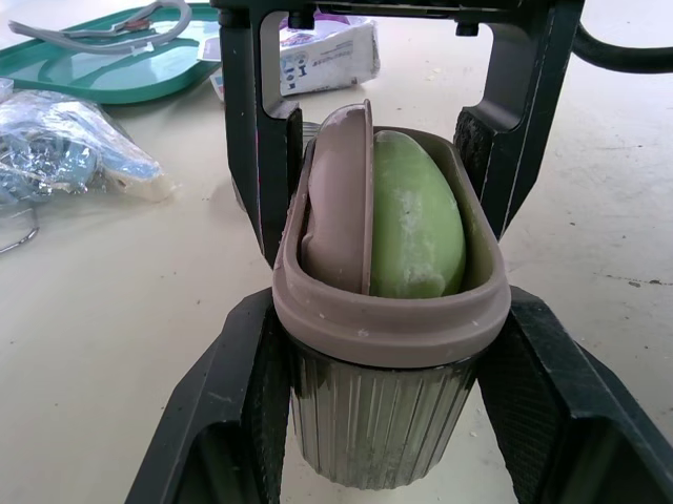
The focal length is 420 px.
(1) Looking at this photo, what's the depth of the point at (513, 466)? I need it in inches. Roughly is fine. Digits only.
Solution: 3
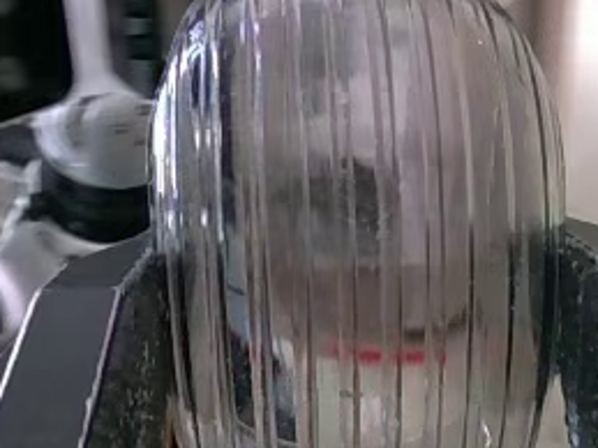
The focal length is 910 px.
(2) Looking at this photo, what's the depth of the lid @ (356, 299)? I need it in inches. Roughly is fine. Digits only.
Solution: 3
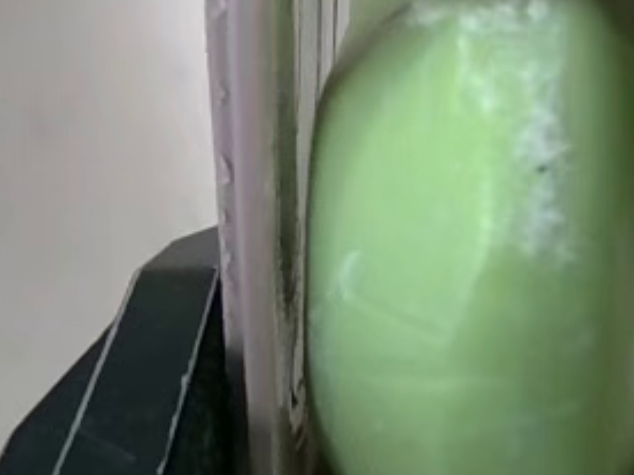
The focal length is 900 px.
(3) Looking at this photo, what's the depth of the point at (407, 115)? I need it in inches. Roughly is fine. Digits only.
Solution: 2
